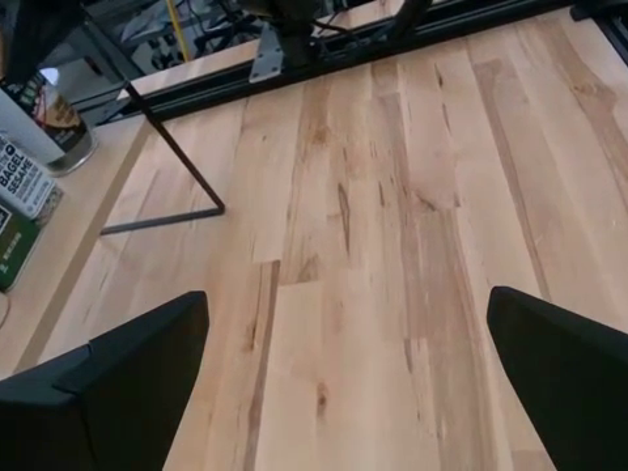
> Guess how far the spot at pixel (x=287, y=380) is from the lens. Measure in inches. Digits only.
13.6
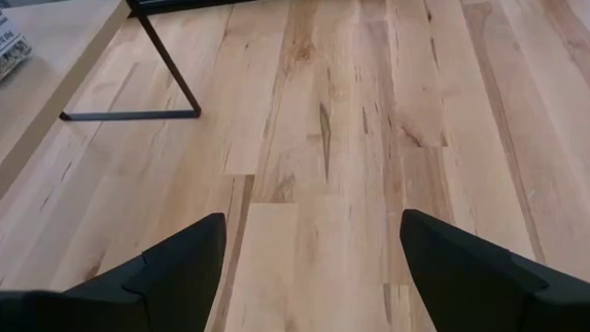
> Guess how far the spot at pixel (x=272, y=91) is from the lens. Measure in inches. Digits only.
15.4
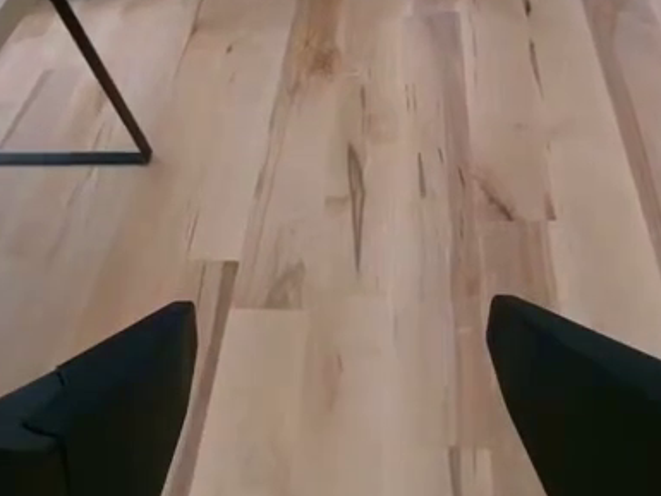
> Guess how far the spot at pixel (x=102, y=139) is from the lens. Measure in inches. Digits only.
15.9
